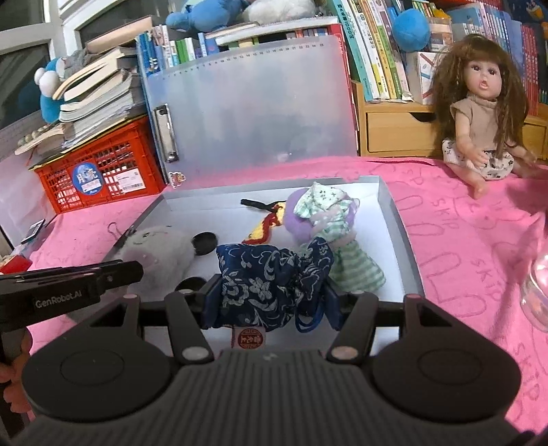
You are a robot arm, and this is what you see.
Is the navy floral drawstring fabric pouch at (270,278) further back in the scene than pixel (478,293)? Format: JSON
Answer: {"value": false}
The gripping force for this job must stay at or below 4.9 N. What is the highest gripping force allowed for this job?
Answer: The highest gripping force allowed is 4.9 N.
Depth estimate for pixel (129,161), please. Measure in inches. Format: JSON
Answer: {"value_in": 16.6}
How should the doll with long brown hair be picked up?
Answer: Hold it gently around the torso rather than pulling on its hair or limbs.
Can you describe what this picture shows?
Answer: A black gripper holds a dark blue patterned fabric item over an open pale container of soft items on a pink cloth, with books, a red basket and a doll behind it.
